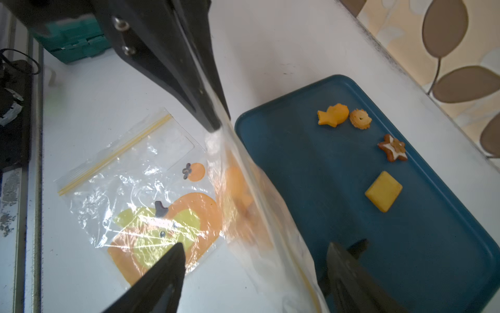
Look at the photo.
Prompt: Which side of the yellow rectangular embossed cookie at (382, 192) would you tap to send it toward the middle of the picture, right or left?
Response: Right.

Prompt: Sorting the image centre and the orange cookie at (360, 119) by x ascending, which comes first, the object or the centre?
Response: The centre.

